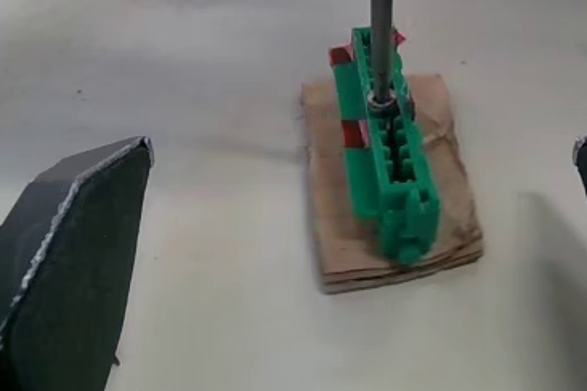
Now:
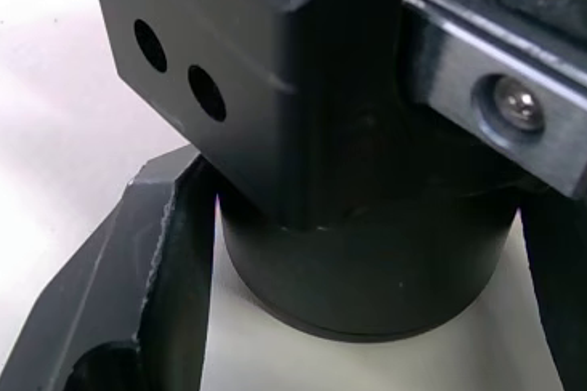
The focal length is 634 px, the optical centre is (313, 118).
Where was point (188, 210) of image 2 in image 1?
on the gripper
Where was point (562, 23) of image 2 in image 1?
moved
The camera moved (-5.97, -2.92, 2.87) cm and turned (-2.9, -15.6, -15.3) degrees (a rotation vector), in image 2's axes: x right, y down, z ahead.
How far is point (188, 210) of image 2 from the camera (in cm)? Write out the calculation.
Match in image 1: it moves with the camera, so can't triangulate
Estimated depth ≈ 7.4 cm
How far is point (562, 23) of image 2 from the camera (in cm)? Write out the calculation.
Match in image 1: it moved, so can't triangulate
Estimated depth ≈ 5.2 cm
